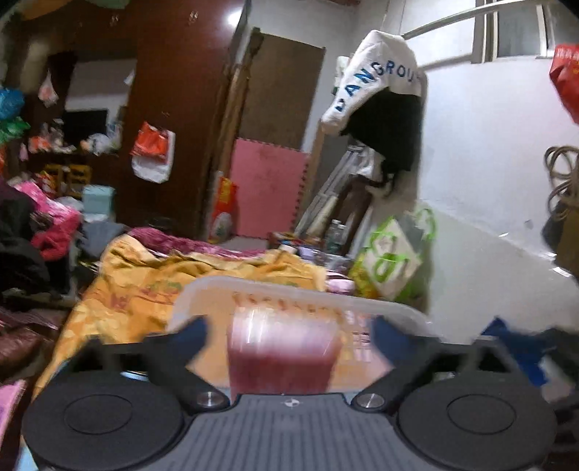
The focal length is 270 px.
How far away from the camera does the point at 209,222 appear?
2432 mm

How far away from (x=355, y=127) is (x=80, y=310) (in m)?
1.235

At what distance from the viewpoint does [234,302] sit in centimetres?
26.8

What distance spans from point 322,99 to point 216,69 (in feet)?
3.832

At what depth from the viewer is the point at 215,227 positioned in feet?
8.049

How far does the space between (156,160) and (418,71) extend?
1.962 metres

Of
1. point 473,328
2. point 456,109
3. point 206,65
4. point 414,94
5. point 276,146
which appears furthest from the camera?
point 276,146

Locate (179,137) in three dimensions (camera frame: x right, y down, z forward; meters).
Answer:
(-0.897, -0.815, 2.011)

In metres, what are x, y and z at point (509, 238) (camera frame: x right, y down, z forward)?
(0.677, -0.007, 0.640)

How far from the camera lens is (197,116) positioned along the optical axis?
1981 millimetres

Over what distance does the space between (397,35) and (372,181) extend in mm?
804

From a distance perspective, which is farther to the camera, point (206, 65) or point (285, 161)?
point (285, 161)

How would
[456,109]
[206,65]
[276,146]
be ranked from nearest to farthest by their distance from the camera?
[456,109], [206,65], [276,146]

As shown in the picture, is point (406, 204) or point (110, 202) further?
point (110, 202)

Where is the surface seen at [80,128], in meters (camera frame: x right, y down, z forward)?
(-2.044, -1.107, 1.950)

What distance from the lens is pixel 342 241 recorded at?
1.568 metres

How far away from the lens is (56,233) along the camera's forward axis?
25.98 inches

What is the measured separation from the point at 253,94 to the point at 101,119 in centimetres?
153.5

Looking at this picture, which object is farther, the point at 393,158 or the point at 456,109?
the point at 393,158

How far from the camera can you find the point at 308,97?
2552 millimetres

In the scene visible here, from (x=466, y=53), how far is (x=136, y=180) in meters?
2.446

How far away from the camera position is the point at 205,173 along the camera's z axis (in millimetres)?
2244

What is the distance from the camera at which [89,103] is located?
2.062 meters
